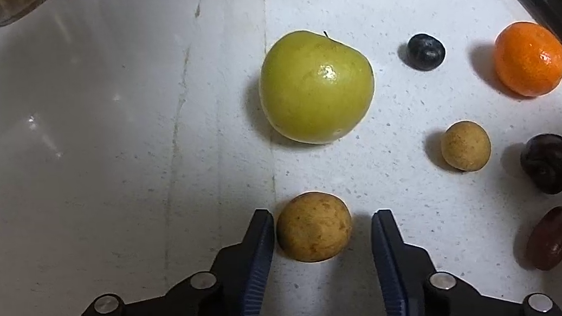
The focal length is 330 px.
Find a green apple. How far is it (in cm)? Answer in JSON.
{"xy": [315, 82], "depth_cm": 12.0}
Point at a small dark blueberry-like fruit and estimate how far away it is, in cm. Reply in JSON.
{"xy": [426, 52], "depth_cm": 17.1}
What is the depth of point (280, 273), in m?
0.120
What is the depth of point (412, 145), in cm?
15.2
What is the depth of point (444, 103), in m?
0.165
